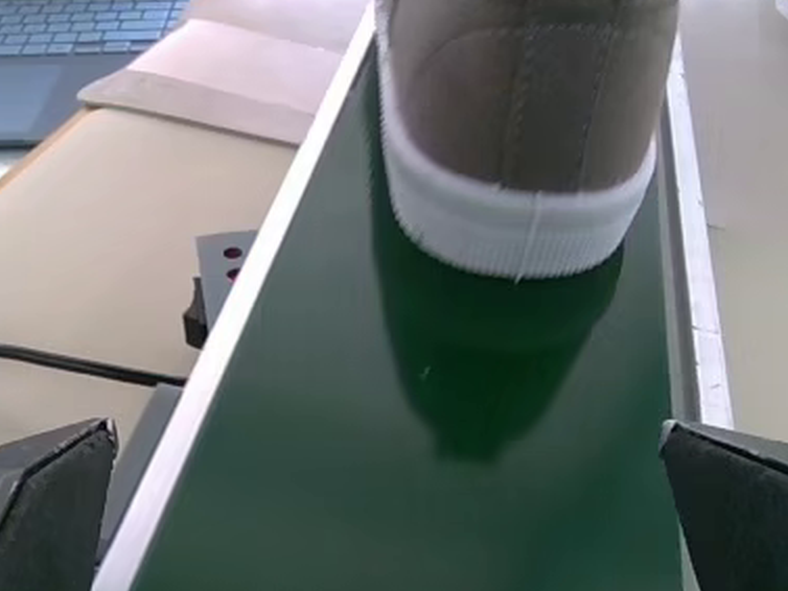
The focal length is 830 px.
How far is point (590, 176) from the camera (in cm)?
15.5
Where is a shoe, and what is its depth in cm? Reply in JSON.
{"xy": [525, 19], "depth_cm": 13.5}
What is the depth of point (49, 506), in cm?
8.0
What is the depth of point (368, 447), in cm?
14.1
